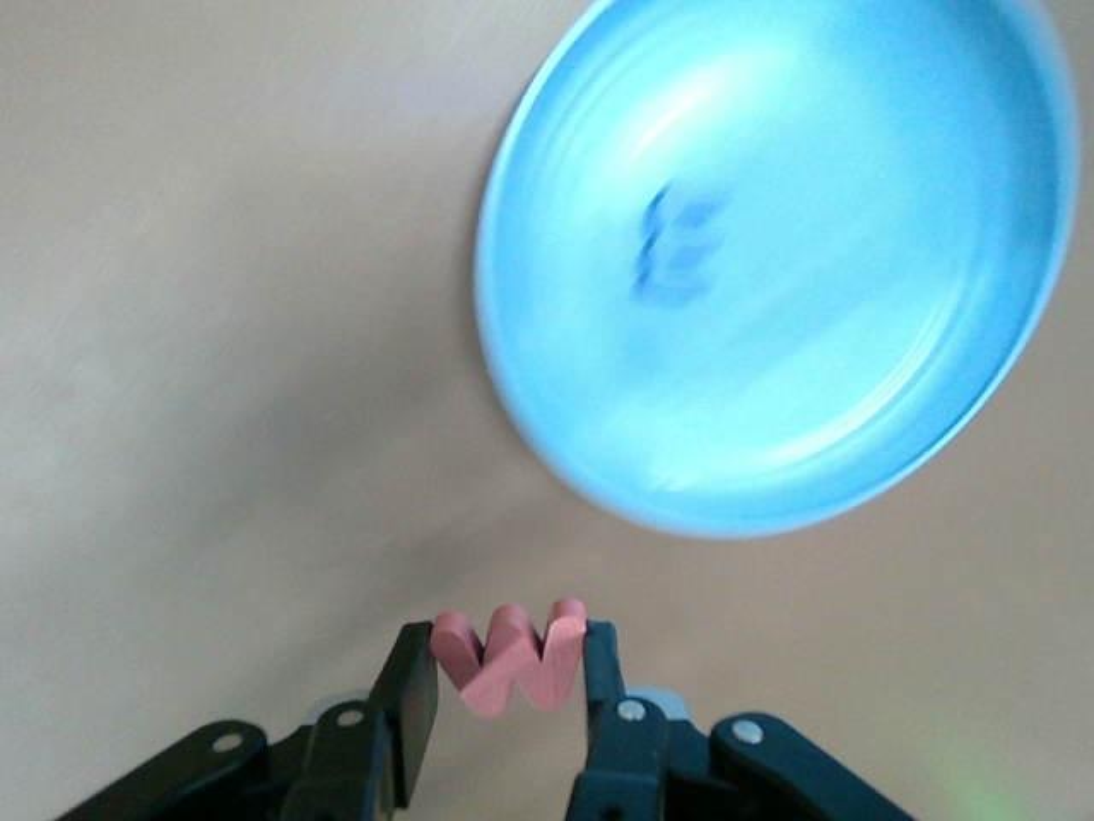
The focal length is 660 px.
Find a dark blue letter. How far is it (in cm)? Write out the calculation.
Location: (681, 245)
Edge pixels: (642, 237), (716, 250)
Size in pixels = √((716 − 642)² + (250 − 237)²) = 75 px
True size ≈ 2.7 cm
Distance from the camera = focal length × true size ÷ size in pixels = 660 × 2.7 ÷ 75 = 23.8 cm
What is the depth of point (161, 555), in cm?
25.5
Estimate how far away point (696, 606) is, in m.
0.298
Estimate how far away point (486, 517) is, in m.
0.266
